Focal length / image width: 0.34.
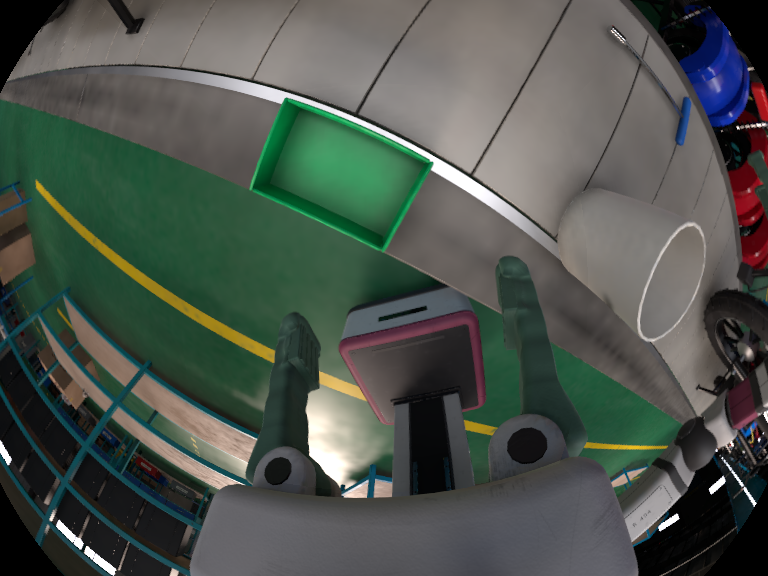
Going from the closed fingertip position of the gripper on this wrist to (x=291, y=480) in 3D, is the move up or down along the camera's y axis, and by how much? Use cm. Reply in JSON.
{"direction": "down", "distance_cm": 4.0}

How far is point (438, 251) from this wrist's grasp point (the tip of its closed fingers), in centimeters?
20.7

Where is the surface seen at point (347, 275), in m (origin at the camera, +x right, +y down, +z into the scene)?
(-0.120, -0.041, 0.844)

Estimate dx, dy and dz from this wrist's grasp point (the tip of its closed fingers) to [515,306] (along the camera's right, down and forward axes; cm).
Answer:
(4.0, -0.4, -4.7)

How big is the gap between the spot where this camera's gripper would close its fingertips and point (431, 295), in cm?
62.0

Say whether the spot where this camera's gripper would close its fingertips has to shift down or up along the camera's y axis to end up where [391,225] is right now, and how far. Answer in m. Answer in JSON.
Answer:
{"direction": "up", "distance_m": 0.083}

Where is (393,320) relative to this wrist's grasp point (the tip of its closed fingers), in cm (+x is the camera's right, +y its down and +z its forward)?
(1.7, 7.6, 55.6)

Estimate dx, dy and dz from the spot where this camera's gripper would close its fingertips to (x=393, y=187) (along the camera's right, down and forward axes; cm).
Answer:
(0.2, -12.7, 15.2)

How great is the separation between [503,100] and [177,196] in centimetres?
105.0

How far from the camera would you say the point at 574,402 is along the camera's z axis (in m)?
1.161

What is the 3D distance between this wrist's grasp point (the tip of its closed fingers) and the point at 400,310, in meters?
0.592

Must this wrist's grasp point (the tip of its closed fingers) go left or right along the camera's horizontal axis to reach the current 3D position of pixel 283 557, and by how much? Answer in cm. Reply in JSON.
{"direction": "left", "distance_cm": 2.7}

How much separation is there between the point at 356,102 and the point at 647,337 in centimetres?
42.1

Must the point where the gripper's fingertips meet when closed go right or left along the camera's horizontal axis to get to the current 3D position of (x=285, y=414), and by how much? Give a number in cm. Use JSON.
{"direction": "left", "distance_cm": 4.4}

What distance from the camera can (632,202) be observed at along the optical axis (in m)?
0.185

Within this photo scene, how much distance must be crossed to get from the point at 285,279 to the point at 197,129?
0.646 metres

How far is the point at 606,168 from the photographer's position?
24.5 cm

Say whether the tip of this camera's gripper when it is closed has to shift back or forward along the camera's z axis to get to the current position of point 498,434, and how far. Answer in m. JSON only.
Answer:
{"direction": "back", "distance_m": 0.086}

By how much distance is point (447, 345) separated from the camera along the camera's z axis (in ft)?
2.155

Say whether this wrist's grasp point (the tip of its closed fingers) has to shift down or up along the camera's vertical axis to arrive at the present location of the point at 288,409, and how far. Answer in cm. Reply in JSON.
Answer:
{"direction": "down", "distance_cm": 3.3}
